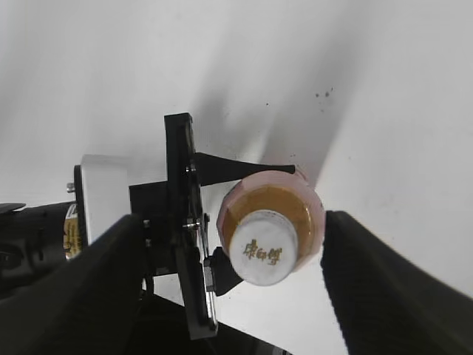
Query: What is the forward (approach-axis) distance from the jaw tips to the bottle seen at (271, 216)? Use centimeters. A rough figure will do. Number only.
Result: 4
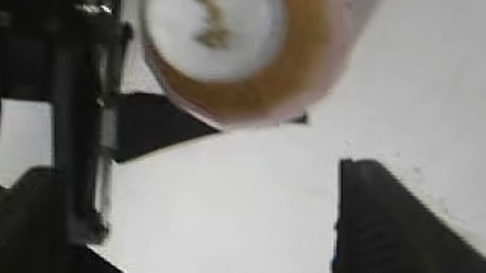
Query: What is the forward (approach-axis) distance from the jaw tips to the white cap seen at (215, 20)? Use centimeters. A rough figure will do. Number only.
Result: 5
